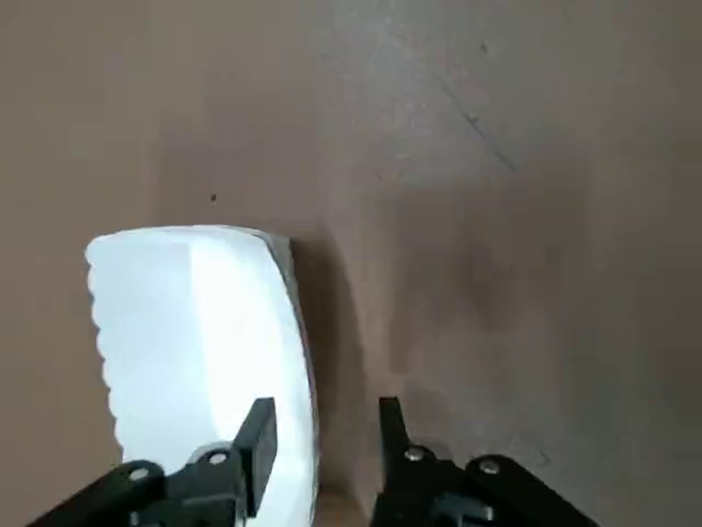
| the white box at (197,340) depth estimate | 15 cm |
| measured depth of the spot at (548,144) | 14 cm |
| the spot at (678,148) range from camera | 13 cm |
